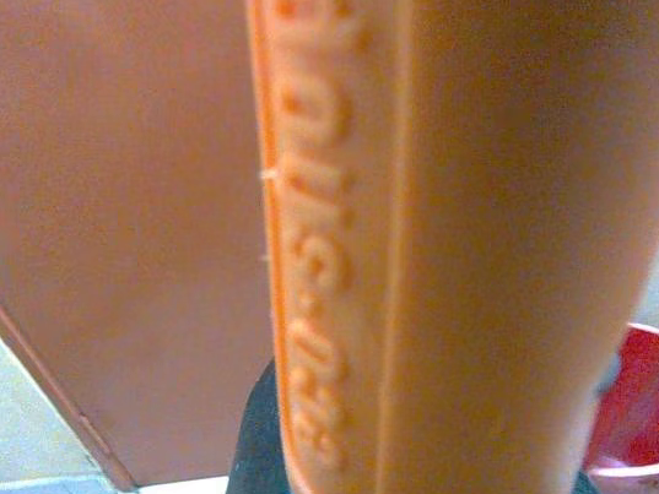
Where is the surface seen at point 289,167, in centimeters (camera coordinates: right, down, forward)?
(-0.4, -0.8, 5.3)

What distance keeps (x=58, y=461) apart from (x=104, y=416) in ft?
0.53

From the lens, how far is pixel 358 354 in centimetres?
5.5

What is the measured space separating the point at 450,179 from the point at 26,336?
94.3 cm

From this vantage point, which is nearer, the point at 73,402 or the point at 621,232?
the point at 621,232

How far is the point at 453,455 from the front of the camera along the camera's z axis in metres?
0.06

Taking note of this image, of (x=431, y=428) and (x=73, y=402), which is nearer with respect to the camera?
(x=431, y=428)

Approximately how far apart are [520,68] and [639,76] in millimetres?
11

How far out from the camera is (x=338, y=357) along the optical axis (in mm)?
57

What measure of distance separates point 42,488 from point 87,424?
20.8 centimetres

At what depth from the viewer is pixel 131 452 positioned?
0.95 m

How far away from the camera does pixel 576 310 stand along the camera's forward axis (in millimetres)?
50

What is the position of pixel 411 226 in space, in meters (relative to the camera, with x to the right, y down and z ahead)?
(0.008, -0.002, 0.048)

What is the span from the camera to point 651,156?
0.151ft

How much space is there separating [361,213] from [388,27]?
1.7 cm

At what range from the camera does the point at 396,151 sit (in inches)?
1.83

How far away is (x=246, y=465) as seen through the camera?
0.235ft

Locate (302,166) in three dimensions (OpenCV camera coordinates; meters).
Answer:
(-0.003, -0.008, 0.052)

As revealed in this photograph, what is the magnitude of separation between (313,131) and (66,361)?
93.7 centimetres

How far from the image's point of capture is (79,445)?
0.94m
